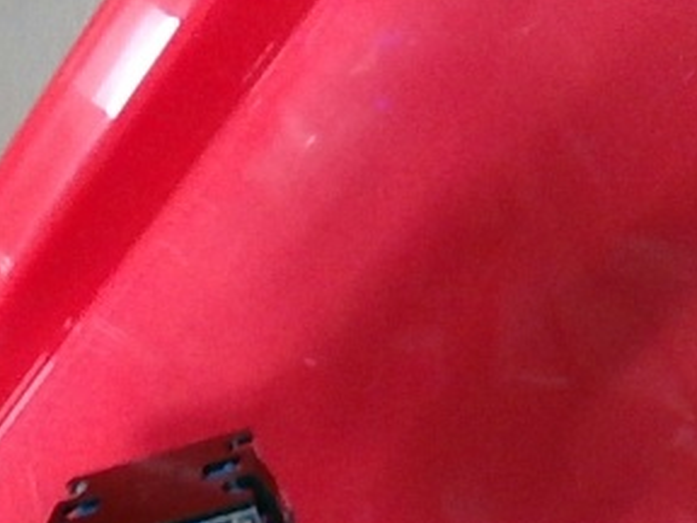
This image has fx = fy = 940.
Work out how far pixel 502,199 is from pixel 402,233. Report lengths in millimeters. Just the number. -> 19
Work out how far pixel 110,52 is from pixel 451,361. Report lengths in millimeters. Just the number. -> 85
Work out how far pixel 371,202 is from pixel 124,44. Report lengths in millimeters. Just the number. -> 54
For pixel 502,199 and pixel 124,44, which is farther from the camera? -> pixel 502,199
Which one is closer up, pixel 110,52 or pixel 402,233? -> pixel 110,52
